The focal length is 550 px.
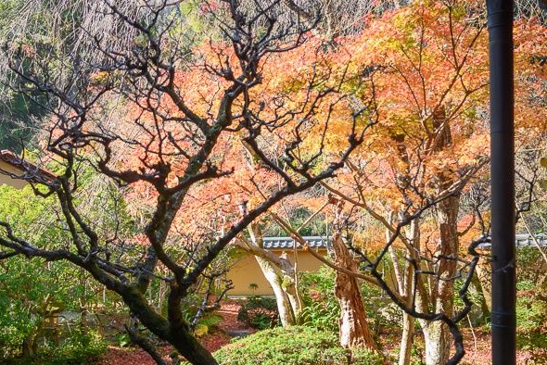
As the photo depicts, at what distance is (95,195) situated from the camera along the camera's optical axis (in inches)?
361

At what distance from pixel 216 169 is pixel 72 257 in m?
1.14

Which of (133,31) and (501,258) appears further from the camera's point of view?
(133,31)

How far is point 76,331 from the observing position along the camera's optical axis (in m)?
10.7

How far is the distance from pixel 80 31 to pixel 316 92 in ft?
9.49

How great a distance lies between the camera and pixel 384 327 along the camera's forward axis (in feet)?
44.1

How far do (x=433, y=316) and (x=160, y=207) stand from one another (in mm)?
1806

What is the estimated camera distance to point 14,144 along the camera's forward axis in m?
4.73

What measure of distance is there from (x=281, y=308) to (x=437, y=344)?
4.04 meters

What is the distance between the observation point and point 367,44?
6197 mm

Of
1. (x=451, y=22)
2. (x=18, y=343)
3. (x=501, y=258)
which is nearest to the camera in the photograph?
(x=501, y=258)

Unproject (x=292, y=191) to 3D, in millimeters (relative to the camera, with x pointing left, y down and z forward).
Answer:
(-119, 62, 3689)

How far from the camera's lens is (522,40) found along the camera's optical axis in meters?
6.18

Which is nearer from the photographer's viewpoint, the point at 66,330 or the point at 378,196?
the point at 378,196

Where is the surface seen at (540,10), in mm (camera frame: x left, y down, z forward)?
(-3847, -2488, 8678)

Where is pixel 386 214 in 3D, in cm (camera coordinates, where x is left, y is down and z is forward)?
(-176, 52, 899)

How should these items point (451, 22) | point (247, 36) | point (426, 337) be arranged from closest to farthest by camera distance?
point (247, 36)
point (451, 22)
point (426, 337)

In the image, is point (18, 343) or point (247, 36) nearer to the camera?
point (247, 36)

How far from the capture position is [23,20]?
614cm

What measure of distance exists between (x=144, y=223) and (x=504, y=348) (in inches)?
345

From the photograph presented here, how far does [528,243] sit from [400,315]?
5.04m

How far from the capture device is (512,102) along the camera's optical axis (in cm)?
327

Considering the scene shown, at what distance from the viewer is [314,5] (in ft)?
28.0
